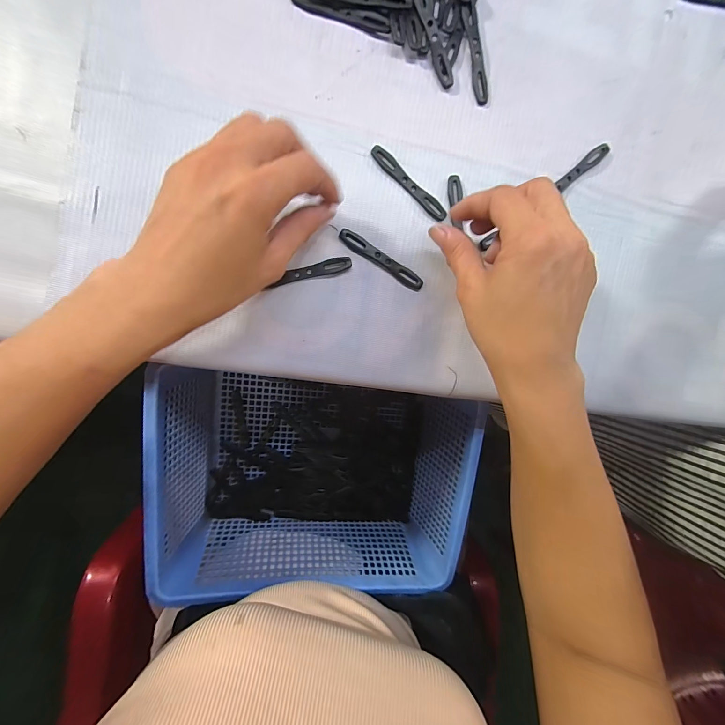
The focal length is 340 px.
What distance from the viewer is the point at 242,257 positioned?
165mm

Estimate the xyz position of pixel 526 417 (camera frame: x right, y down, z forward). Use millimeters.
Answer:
(95, 32, 195)

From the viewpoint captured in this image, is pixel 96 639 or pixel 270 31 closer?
pixel 270 31

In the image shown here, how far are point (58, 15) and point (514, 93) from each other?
30.5 centimetres

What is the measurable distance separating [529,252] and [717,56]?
0.284 m

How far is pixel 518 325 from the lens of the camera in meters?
0.176

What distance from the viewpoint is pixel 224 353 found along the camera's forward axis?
238 millimetres

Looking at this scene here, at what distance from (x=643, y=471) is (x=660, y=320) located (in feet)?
0.767

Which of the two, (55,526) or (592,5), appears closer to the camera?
(592,5)

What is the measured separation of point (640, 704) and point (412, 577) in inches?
8.17

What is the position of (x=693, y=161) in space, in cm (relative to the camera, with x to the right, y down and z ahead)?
(26.6, -16.1, 26.9)

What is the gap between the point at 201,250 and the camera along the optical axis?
15.5 centimetres

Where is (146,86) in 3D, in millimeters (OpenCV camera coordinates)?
(-140, -179, 218)

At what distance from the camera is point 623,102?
0.257 meters

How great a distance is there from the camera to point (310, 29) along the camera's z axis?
226 mm

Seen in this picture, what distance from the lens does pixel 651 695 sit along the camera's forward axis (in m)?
0.197

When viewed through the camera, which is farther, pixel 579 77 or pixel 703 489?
pixel 703 489

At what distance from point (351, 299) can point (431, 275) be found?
0.063 m

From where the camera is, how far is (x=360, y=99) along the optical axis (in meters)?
0.235

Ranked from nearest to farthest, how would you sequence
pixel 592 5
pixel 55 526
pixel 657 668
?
pixel 657 668 < pixel 592 5 < pixel 55 526

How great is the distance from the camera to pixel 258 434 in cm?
39.5

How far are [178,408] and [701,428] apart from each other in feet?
1.698

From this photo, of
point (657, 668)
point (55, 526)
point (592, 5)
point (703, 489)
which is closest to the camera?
point (657, 668)
